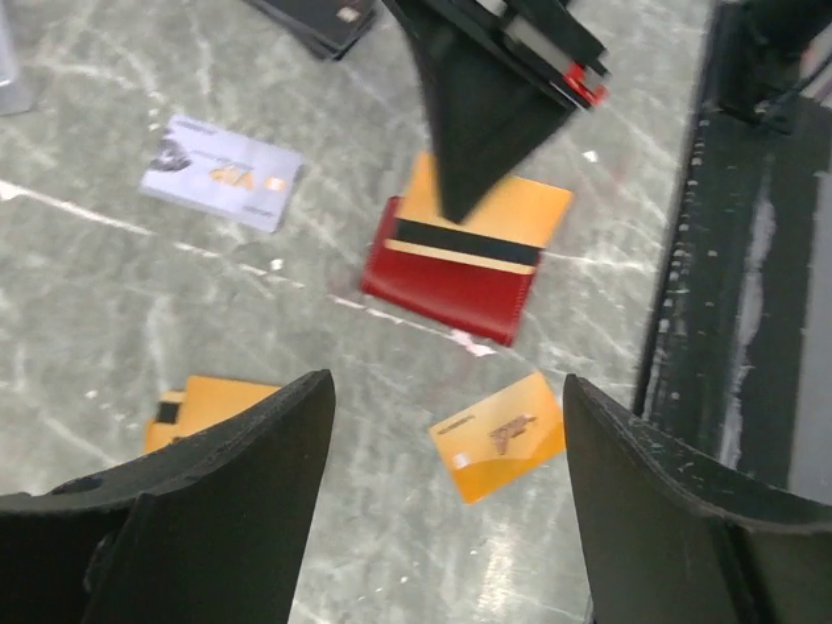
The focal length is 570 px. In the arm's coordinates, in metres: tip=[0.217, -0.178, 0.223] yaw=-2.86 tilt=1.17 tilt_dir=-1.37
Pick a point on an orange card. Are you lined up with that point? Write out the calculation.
Orange card: at (505, 434)
Spot straight below the gripper: (392, 440)
Offset right in the image ≈ 0.074 m
Offset up in the image ≈ 0.006 m
Image right, in the arm's axes = (cos(yaw), sin(yaw)) = (cos(-2.86), sin(-2.86)) = (-0.961, -0.278)
Image up, in the arm's axes = (-sin(yaw), cos(yaw)) = (0.278, -0.961)
Move = offset right * image right + offset up * image up = 0.074 * (-0.961, -0.278) + 0.006 * (0.278, -0.961) = (-0.069, -0.026) m
New position = tip + move = (0.217, -0.178) + (-0.069, -0.026) = (0.148, -0.204) m
Distance to move = sqrt((-0.069)^2 + (-0.026)^2) = 0.074 m
Lined up (within 0.02 m)? 0.074 >= 0.02, so no
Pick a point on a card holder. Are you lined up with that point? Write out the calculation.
Card holder: at (470, 296)
Spot straight below the gripper: (392, 440)
Offset right in the image ≈ 0.045 m
Offset up in the image ≈ 0.091 m
Image right, in the arm's axes = (cos(yaw), sin(yaw)) = (cos(-2.86), sin(-2.86)) = (-0.961, -0.278)
Image up, in the arm's axes = (-sin(yaw), cos(yaw)) = (0.278, -0.961)
Move = offset right * image right + offset up * image up = 0.045 * (-0.961, -0.278) + 0.091 * (0.278, -0.961) = (-0.018, -0.100) m
New position = tip + move = (0.217, -0.178) + (-0.018, -0.100) = (0.199, -0.278) m
Distance to move = sqrt((-0.018)^2 + (-0.100)^2) = 0.102 m
Lined up (within 0.02 m)? 0.102 >= 0.02, so no
